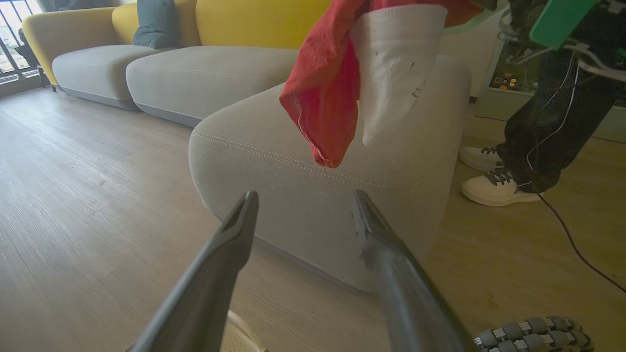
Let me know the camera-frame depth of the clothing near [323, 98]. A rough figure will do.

20 centimeters

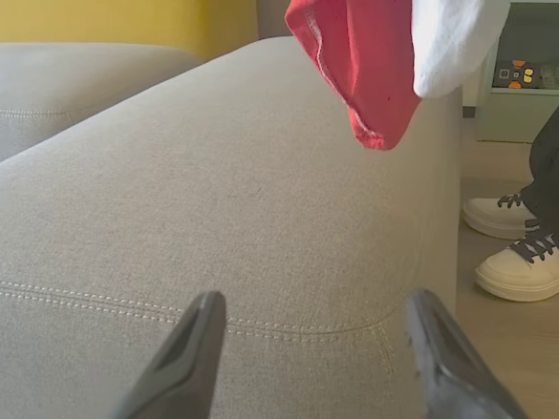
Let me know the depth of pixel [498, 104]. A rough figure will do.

146 centimeters

